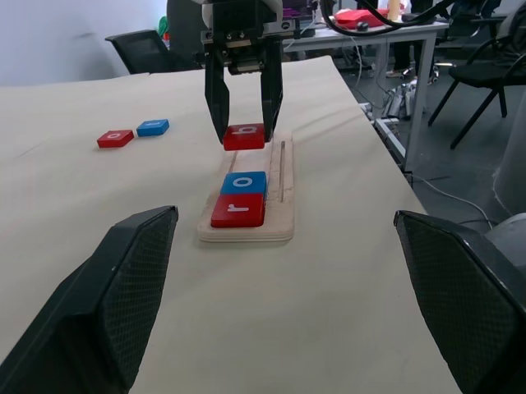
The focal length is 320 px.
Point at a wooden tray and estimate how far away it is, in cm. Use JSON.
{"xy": [285, 205], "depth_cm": 21.9}
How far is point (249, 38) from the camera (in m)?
0.21
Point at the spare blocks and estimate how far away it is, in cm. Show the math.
Position in the image: (113, 139)
Edge pixels: (97, 139), (132, 139)
Apparent size = 132 - 97 = 35 px
Actual size ~ 3.8 cm
Distance from the camera = focal length * actual size / apparent size = 320 * 3.8 / 35 = 34.7 cm
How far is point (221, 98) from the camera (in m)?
0.24
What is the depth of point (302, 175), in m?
0.27
